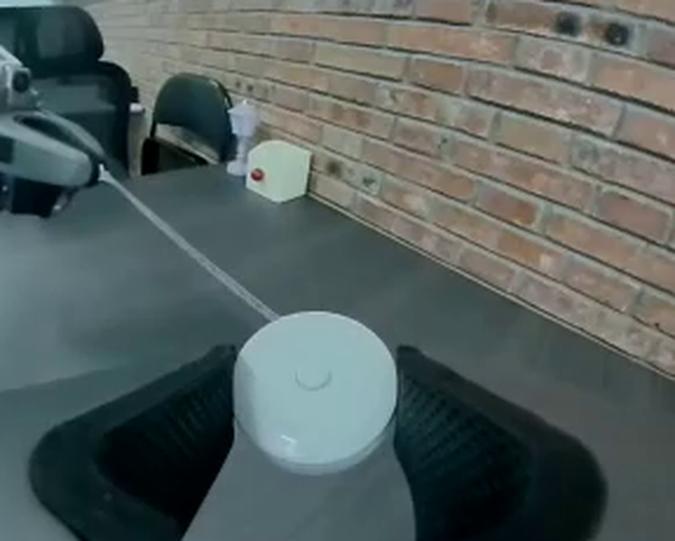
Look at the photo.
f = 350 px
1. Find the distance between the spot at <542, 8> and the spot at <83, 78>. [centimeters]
103.7 cm
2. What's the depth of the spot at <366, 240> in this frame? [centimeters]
70.3 cm
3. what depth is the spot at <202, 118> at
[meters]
0.975 m
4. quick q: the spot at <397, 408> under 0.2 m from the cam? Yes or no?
Yes
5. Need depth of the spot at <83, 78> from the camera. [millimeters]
699 mm
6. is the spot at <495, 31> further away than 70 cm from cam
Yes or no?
No
